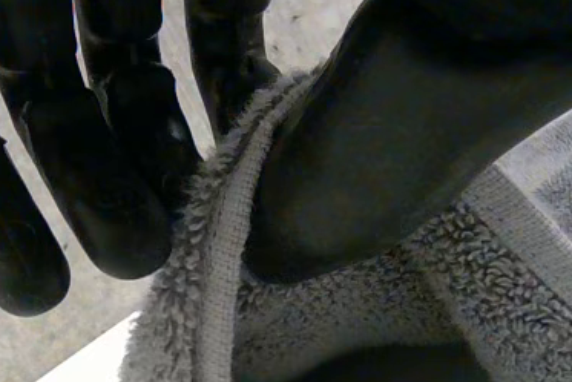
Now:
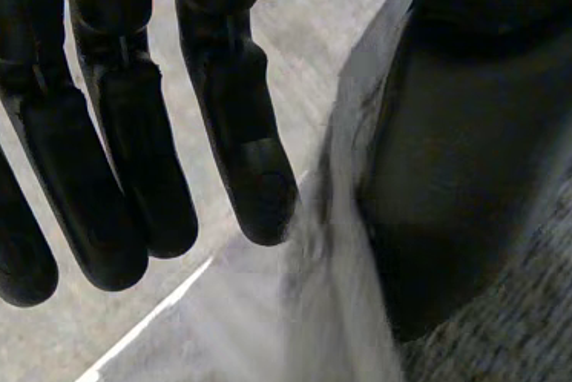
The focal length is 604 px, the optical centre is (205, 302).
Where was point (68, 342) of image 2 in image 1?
[2, 367]
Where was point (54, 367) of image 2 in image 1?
out of view
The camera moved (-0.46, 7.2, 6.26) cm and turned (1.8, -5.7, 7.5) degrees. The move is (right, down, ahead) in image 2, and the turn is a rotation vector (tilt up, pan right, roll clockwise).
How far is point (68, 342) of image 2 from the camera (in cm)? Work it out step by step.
Same point in image 1: (2, 367)
Lens distortion: small
Corrected for the turn = (2, 367) rotated by (-1.8, 5.7, -7.5) degrees = (77, 406)
Shift in y = 406 - 342 = 64 px
Pixels from centre = 406 - 302 = 104 px
Depth = (focal length * move down - pixels from centre * move ahead) / shift = (604 * 7.2 - 104 * 6.26) / 64 = (4348.8 - 651.04) / 64 = 3697.76 / 64 = 57.8 cm
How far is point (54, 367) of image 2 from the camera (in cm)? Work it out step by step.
Same point in image 1: out of view, so can't triangulate
Depth: about 58.3 cm
